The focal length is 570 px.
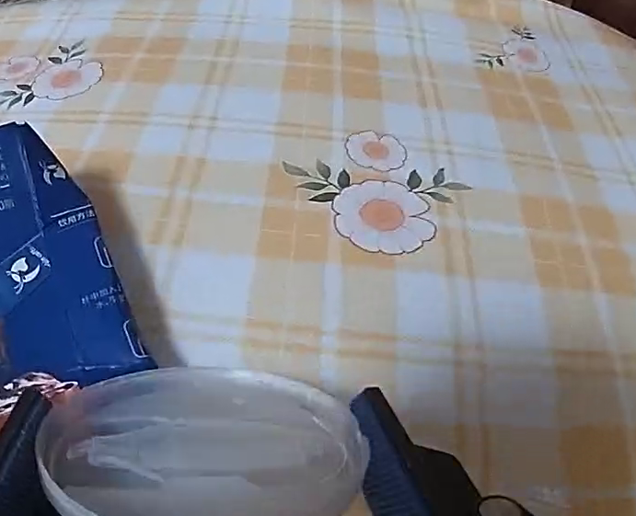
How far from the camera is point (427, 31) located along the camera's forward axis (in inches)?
12.30

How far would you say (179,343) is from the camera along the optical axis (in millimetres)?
168

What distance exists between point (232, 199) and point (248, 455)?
117 mm

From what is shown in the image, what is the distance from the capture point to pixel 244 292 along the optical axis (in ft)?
0.599

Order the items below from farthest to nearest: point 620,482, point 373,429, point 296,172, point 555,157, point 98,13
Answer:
point 98,13
point 555,157
point 296,172
point 620,482
point 373,429

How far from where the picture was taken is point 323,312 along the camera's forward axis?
18.0 cm

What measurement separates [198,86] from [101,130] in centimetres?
5.3

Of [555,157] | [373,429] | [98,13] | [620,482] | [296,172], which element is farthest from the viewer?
[98,13]

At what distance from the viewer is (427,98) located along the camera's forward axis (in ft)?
0.875

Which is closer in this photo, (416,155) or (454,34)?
(416,155)

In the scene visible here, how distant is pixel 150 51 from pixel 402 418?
0.225 metres

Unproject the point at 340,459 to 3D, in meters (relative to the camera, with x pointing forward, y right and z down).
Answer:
(0.115, 0.006, 0.042)

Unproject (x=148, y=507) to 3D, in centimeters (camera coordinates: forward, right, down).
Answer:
(10.1, -3.2, 5.0)

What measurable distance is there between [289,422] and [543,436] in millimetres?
88

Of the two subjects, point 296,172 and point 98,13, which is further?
point 98,13

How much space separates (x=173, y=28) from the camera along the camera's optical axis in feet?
0.969

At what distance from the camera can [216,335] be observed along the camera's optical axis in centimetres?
17.1

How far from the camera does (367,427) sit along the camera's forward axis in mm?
110

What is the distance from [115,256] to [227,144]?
0.072 m

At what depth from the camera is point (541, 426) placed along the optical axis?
0.161m

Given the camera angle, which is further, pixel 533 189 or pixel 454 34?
pixel 454 34

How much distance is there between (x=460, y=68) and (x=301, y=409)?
0.232 meters

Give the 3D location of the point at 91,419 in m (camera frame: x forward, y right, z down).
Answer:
(0.113, -0.048, 0.036)
